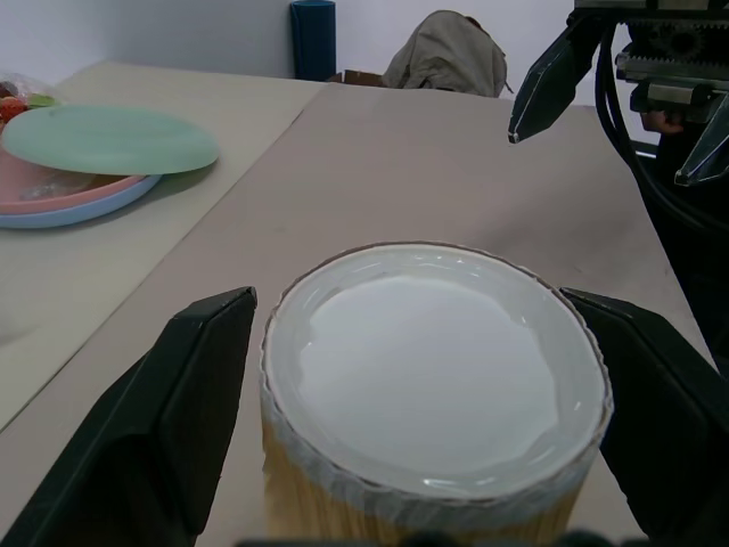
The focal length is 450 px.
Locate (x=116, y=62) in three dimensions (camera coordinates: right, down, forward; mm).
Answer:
(-455, -390, 820)

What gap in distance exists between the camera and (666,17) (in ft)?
0.59

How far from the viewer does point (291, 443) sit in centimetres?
6.3

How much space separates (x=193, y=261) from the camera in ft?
1.18

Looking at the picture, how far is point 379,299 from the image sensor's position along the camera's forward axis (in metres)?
0.09

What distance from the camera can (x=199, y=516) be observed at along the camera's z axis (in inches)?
2.69

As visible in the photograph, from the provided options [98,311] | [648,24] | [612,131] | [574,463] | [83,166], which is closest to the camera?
[574,463]

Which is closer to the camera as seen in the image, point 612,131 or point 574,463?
point 574,463

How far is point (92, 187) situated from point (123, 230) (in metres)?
0.05

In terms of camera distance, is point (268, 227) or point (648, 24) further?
point (268, 227)

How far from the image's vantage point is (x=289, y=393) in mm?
67

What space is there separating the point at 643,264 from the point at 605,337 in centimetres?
32.9

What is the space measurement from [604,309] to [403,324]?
0.119ft

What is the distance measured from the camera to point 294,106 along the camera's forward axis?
64.2 cm

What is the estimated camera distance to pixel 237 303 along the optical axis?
89 mm

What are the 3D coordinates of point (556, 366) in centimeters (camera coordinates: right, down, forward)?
(3.1, 1.5, 7.1)

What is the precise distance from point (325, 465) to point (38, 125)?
506mm

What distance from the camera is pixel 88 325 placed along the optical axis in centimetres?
30.3

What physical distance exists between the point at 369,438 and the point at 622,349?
0.04 metres

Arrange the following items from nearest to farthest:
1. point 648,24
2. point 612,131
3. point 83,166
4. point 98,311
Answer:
point 648,24 → point 612,131 → point 98,311 → point 83,166

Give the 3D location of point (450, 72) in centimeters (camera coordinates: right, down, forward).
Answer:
(20.9, -48.4, 107.6)

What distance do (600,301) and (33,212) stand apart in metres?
0.44

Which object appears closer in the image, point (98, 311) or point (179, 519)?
point (179, 519)
